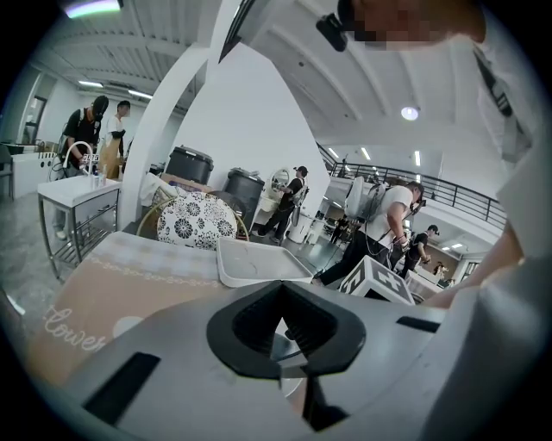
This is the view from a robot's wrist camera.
Query: What's the camera's distance to the spot at column 266, row 228? Give it in m. Reply in plain English.
Result: The spot at column 266, row 228 has a depth from the camera of 2.47 m.
Query: need distance the spot at column 226, row 257 to the spot at column 287, row 243
Give it in m. Reply in plain English.
Result: distance from the spot at column 226, row 257 to the spot at column 287, row 243 is roughly 2.50 m
Query: Find the distance between the spot at column 327, row 129 and the camera. Give it in m. Reply in plain English.
Result: Measured from the camera, the spot at column 327, row 129 is 5.10 m away.
Query: What's the range from the camera to the spot at column 226, row 257? Give it in m. Reply in plain English.
Result: The camera is separated from the spot at column 226, row 257 by 0.35 m.
Query: please estimate depth for the spot at column 198, row 158
Give it in m. Reply in plain English.
Result: In camera coordinates, the spot at column 198, row 158 has a depth of 1.35 m.
Query: Camera distance of the spot at column 306, row 263? Give it in m. Reply in plain English.
Result: The z-distance from the camera to the spot at column 306, row 263 is 2.16 m.
Query: Give me the depth of the spot at column 298, row 263. Give it in m. Reply in plain English.
Result: Along the camera's viewing axis, the spot at column 298, row 263 is 0.49 m out.
Query: Could you work out the distance between the spot at column 266, row 228 and the spot at column 198, row 158? Give it in m. Reply in plain English.
Result: The spot at column 198, row 158 lies at a distance from the spot at column 266, row 228 of about 1.63 m.
